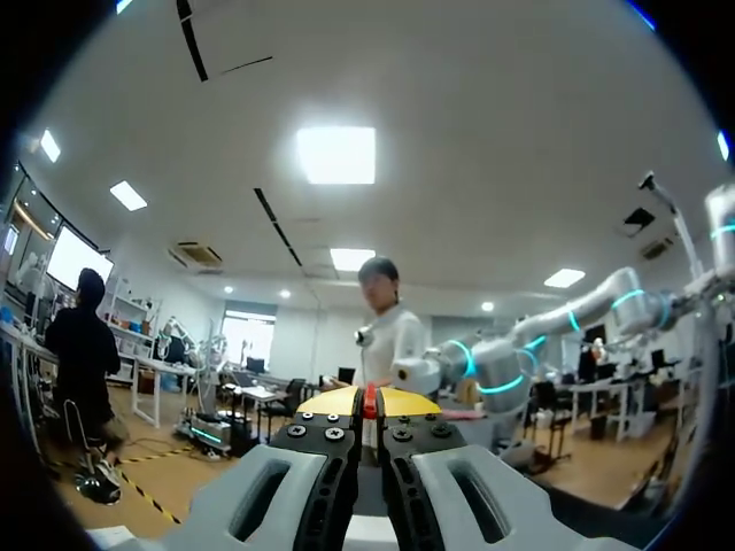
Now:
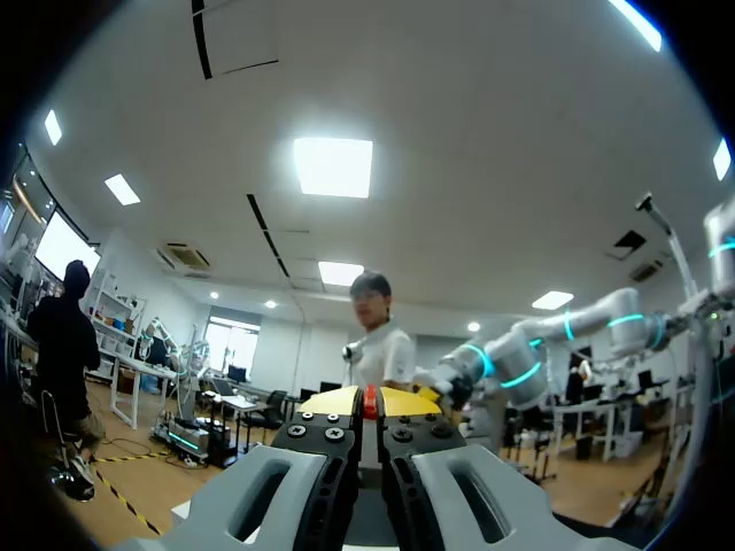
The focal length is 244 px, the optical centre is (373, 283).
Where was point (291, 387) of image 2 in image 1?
[309, 374]
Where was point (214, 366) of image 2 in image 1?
[232, 359]
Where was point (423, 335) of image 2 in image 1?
[436, 316]
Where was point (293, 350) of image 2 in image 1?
[310, 338]
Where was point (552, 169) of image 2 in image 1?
[556, 147]
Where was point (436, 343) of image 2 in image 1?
[451, 324]
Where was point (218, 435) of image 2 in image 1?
[240, 427]
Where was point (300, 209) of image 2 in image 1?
[308, 199]
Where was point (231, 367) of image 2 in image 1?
[249, 359]
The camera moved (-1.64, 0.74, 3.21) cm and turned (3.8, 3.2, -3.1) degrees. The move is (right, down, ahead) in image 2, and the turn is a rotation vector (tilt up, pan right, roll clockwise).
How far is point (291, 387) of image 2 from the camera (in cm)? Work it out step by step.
Same point in image 1: (309, 374)
Lens distortion: too large to triangulate
Estimated depth ≈ 443.9 cm
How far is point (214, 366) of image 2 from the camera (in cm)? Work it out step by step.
Same point in image 1: (232, 359)
Lens distortion: too large to triangulate
Estimated depth ≈ 454.7 cm
